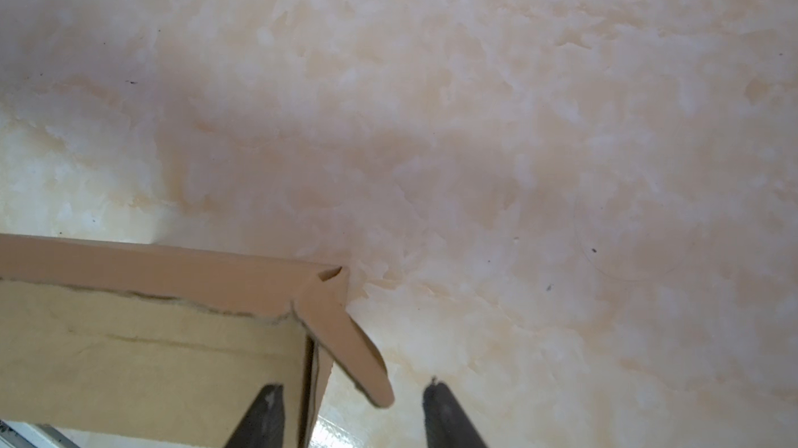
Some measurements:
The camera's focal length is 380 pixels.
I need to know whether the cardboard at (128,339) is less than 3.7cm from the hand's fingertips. Nope
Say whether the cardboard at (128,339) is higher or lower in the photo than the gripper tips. Higher
